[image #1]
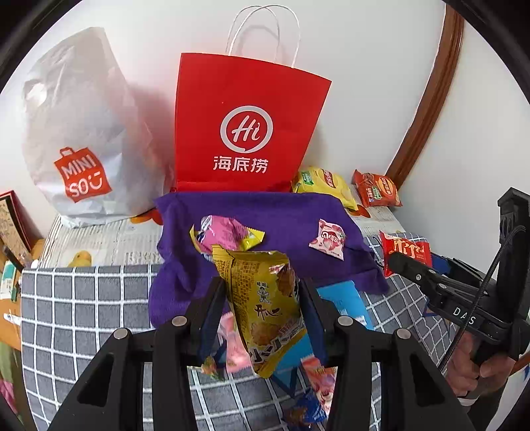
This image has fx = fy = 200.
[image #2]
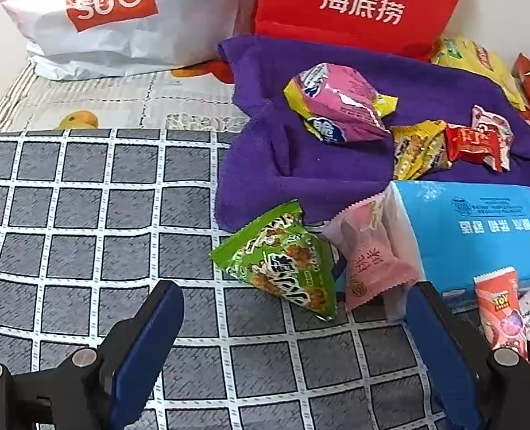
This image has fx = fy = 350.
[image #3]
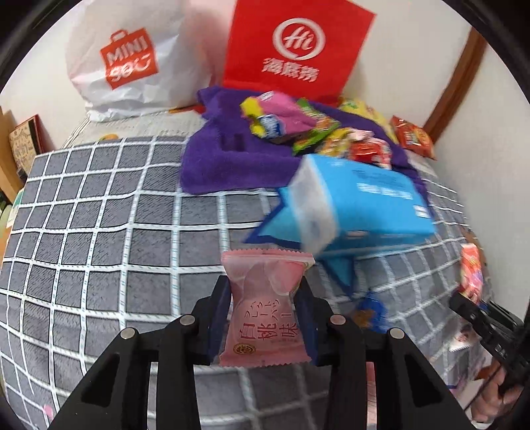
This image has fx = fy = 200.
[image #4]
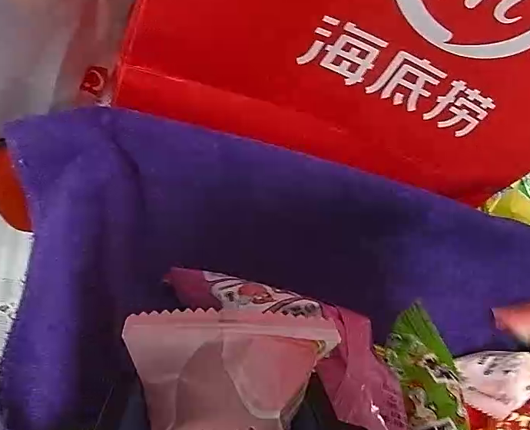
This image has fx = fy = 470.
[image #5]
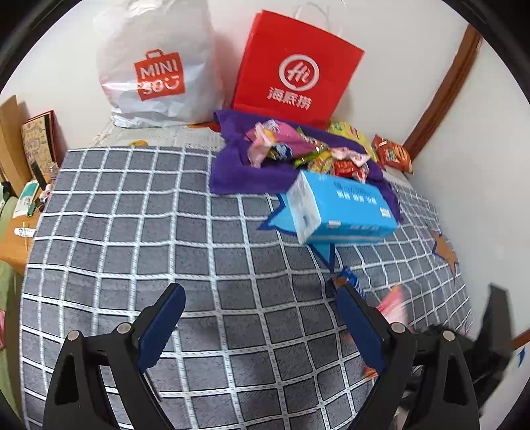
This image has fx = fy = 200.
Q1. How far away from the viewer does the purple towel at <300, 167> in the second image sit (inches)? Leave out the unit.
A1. 11.5

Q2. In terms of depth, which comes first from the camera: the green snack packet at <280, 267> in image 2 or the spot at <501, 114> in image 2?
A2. green snack packet at <280, 267> in image 2

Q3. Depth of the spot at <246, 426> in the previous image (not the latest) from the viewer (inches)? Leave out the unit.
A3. 4.0

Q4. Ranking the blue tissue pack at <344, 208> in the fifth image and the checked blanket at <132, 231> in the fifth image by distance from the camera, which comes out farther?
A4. blue tissue pack

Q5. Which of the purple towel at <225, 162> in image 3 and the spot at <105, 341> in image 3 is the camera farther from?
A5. purple towel at <225, 162> in image 3

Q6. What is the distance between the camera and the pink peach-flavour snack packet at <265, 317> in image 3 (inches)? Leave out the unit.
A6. 3.8

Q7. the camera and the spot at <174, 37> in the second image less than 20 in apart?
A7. Yep

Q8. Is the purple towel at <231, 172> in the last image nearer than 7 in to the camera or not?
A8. Nope

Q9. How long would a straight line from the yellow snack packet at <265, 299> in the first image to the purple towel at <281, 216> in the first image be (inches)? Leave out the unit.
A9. 12.4

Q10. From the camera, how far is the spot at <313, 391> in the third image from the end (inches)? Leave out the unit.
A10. 4.5

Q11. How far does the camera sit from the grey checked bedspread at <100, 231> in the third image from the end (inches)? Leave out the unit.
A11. 5.8

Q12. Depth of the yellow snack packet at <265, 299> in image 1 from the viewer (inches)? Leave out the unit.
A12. 3.6

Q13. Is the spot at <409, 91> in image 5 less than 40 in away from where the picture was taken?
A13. Yep

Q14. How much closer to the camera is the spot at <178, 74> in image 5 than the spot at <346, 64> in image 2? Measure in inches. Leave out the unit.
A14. 4.6

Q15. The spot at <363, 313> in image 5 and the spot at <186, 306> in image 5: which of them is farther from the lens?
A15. spot at <186, 306> in image 5

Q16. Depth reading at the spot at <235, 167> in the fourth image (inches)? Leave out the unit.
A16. 8.0

